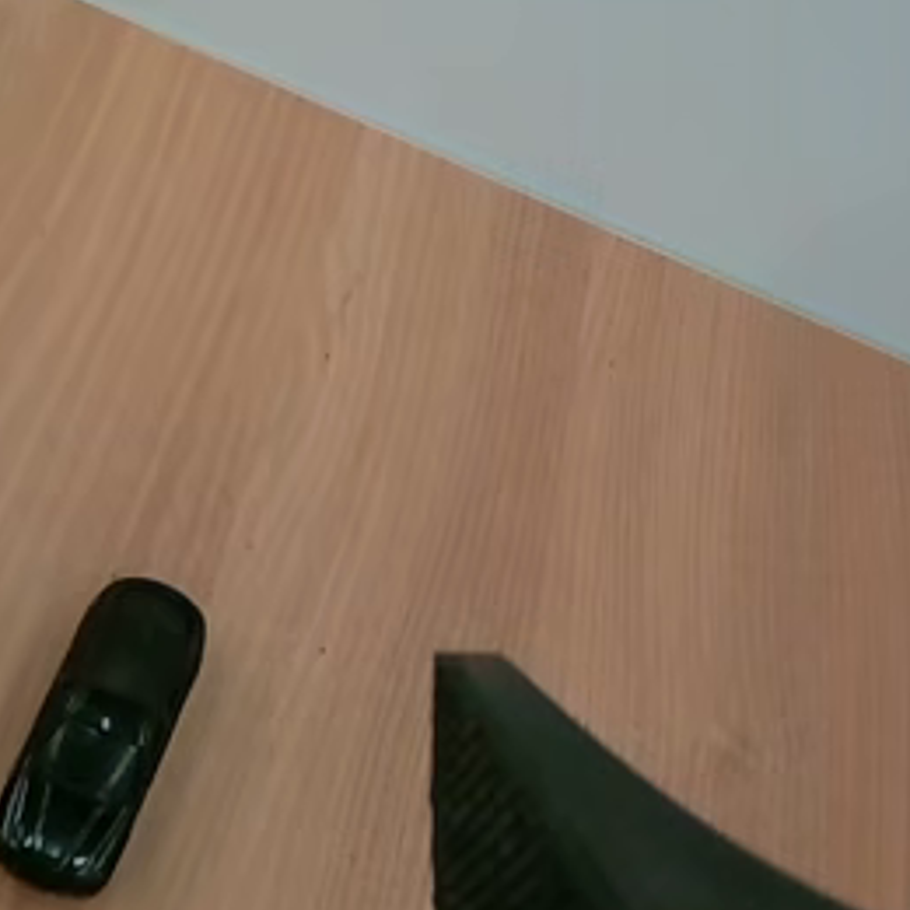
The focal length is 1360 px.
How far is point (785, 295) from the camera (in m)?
0.453
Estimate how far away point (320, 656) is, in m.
0.327
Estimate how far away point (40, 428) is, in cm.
33.9
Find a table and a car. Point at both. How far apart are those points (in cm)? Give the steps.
Table: pixel (621, 540), depth ≈ 37.6 cm
Car: pixel (99, 785), depth ≈ 27.4 cm
Difference in the image plane ≈ 13.6 cm
Depth difference = 37.6 − 27.4 = 10.2 cm
Distance = √(difference in the image plane² + depth difference²) = √(13.6² + 10.2²) = 17.0 cm
